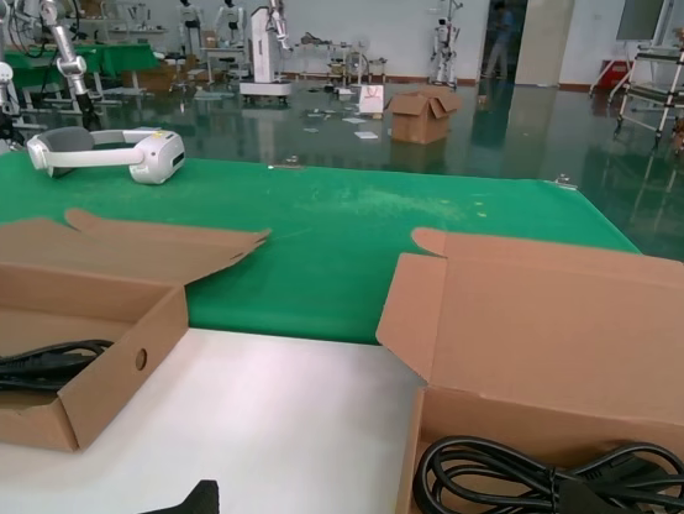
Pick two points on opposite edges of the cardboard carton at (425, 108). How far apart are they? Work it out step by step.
Physical size: about 39.2 cm
Edge pixels: (425, 87), (425, 142)
Size in pixels = 142 - 87 = 55 px
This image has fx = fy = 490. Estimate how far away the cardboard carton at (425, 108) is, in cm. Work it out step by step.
Distance = focal length * physical size / size in pixels = 490 * 39.2 / 55 = 349.2 cm
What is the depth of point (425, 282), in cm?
43.4
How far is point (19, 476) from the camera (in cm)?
32.8
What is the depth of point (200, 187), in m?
0.84
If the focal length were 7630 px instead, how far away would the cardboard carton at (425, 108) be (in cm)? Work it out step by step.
Distance = focal length * physical size / size in pixels = 7630 * 39.2 / 55 = 5438.1 cm
